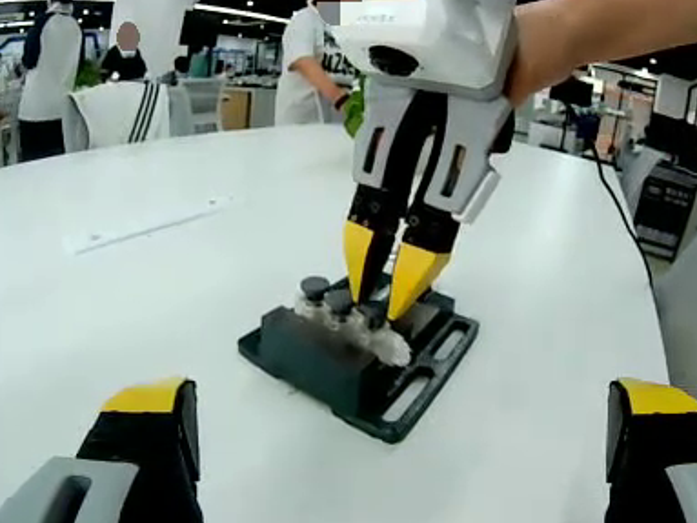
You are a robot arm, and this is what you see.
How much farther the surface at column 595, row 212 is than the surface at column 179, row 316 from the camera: 16.2 in.
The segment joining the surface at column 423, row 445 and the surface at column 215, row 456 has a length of 4.9 in.
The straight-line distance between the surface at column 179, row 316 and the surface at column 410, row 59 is 10.9 in.
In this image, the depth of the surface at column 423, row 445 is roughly 8.5 in.
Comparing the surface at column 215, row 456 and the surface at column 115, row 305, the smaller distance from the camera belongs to the surface at column 215, row 456.
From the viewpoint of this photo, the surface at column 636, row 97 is 173.3 in away.
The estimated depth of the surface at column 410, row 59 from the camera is 5.7 in.
